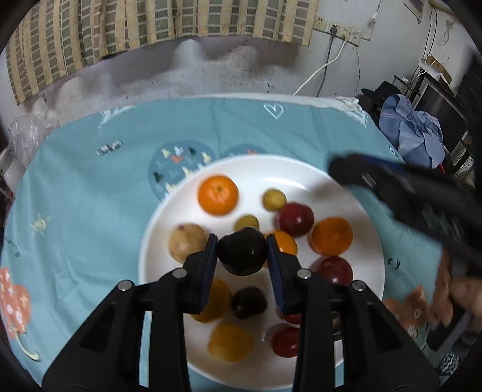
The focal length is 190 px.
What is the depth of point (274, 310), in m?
0.15
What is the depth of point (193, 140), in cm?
26.2
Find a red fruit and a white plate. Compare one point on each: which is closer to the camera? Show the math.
Red fruit: at (295, 219), depth ≈ 17.6 cm
White plate: at (303, 184), depth ≈ 22.6 cm
Depths: 17.6 < 22.6
Closer to the camera: red fruit
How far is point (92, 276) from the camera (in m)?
0.14
